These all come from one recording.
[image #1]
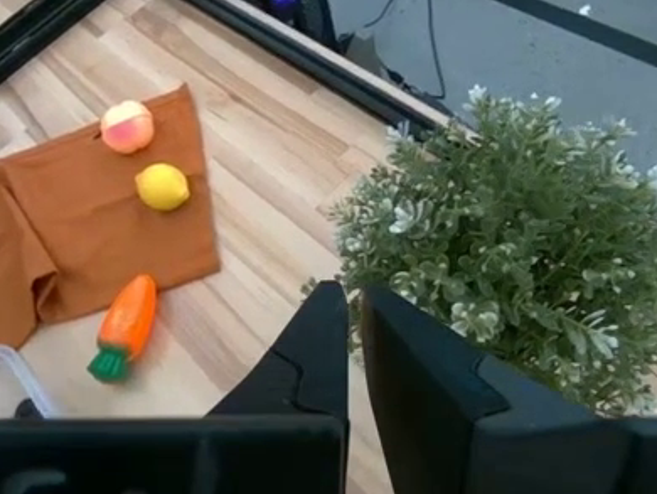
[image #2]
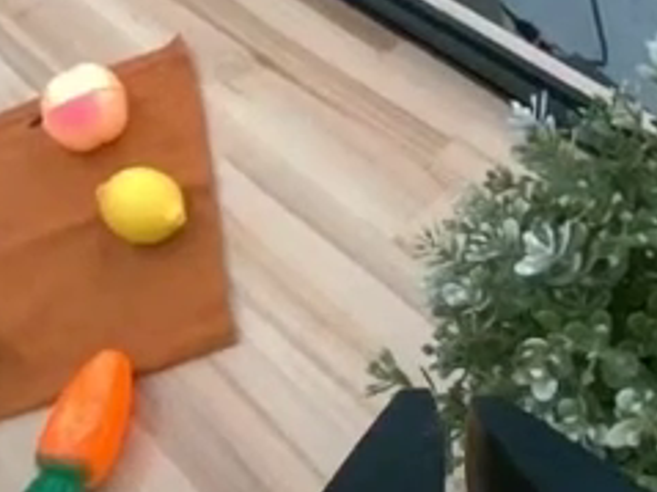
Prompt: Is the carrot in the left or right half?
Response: Left

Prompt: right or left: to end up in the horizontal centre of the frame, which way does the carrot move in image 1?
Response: Right

